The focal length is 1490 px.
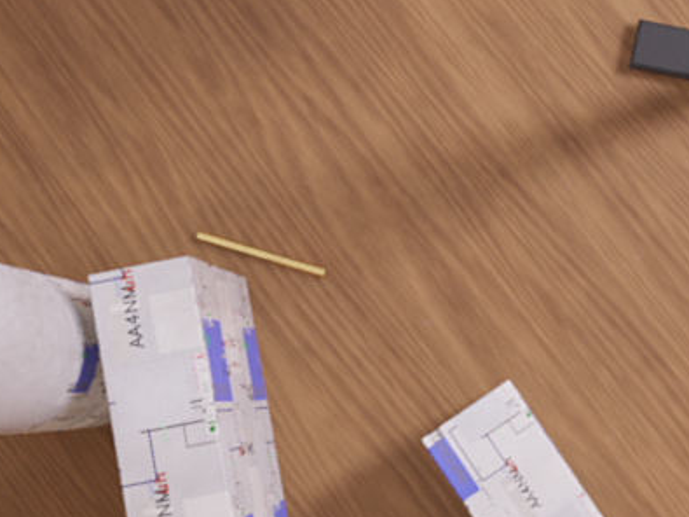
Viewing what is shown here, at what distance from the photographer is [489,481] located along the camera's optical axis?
2.743ft

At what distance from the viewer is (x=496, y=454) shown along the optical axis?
837 millimetres

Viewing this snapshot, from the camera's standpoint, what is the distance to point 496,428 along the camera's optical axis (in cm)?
83.8

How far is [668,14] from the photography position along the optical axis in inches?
36.21

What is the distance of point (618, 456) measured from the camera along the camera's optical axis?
900 mm

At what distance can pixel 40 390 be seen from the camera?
0.749 metres

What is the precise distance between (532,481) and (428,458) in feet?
0.322

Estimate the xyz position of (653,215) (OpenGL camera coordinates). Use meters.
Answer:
(0.190, 0.026, -0.910)

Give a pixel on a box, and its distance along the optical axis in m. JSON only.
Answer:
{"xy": [197, 470], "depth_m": 0.776}

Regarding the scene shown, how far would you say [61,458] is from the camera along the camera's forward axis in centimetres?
94.4

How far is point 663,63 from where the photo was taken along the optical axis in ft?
2.971

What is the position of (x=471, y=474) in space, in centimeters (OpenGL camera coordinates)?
(7.2, -12.1, -83.8)
